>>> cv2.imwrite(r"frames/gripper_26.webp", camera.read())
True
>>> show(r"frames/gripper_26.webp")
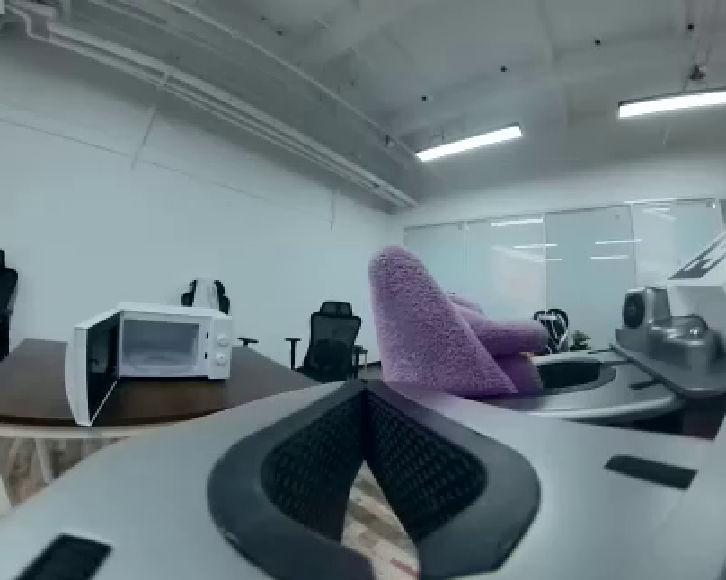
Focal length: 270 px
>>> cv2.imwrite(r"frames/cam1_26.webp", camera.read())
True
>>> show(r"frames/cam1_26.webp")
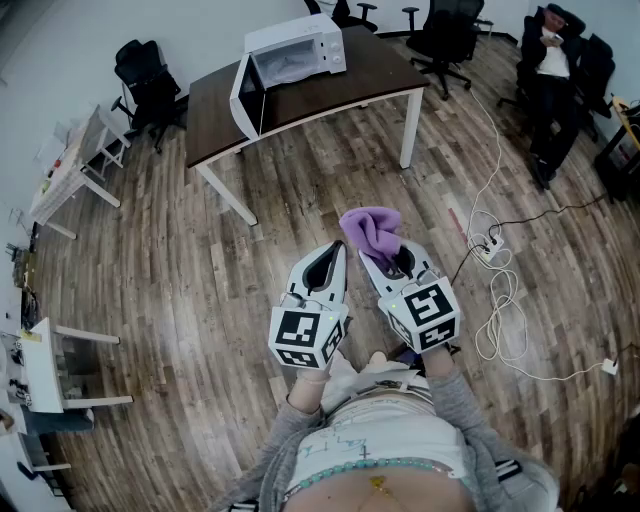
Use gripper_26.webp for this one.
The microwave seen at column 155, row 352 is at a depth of 1.03 meters.
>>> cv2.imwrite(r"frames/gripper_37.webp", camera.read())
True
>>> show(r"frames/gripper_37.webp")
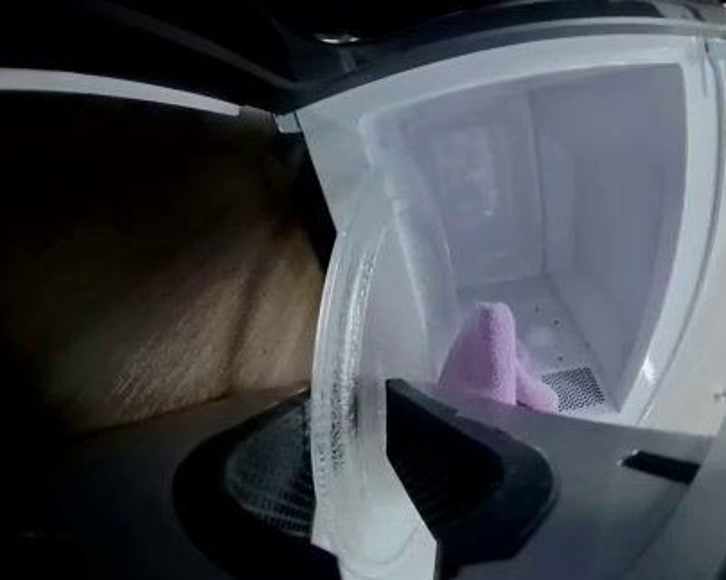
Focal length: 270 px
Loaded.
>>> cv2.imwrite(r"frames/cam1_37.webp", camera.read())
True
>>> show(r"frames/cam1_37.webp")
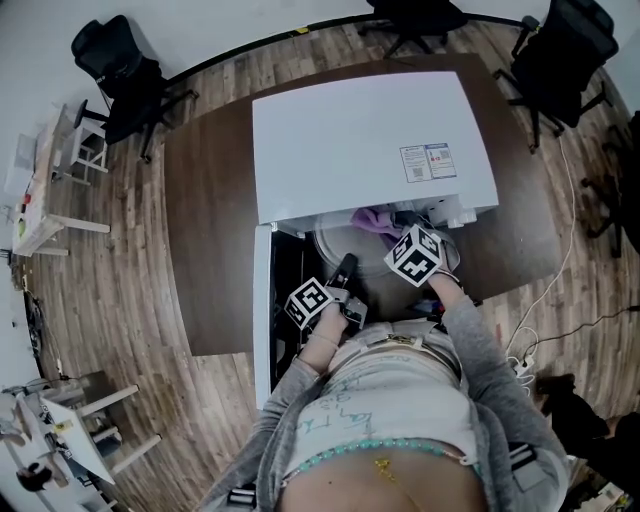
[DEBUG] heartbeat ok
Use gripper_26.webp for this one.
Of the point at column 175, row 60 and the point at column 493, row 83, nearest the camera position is the point at column 175, row 60.
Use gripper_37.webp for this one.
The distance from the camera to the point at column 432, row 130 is 0.33 meters.
